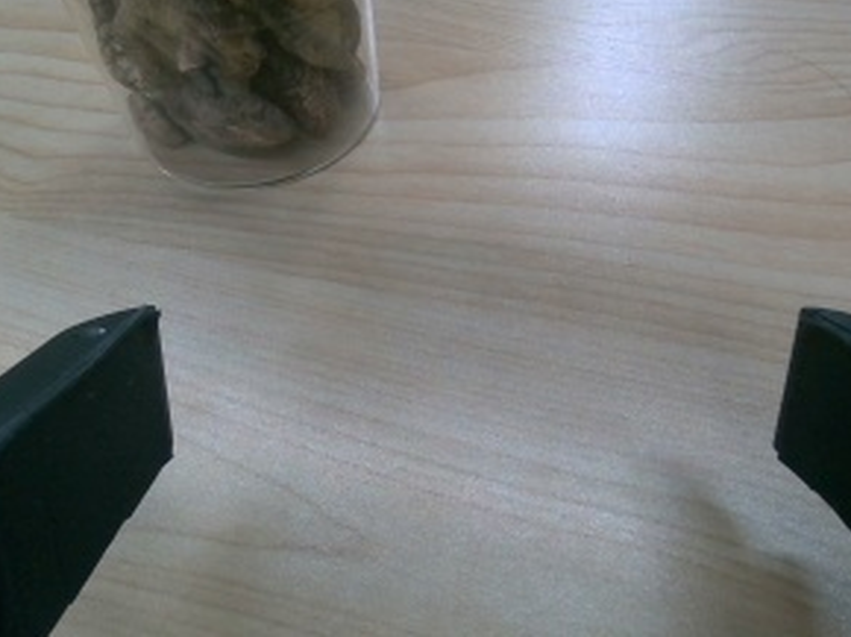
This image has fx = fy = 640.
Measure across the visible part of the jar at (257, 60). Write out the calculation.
Actual span ~ 5.9 cm
Endpoints: (98, 60), (374, 60)
Apparent span = 374 - 98 = 276 px
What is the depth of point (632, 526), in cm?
10.5
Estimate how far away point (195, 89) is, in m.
0.131
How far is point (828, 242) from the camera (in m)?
0.138
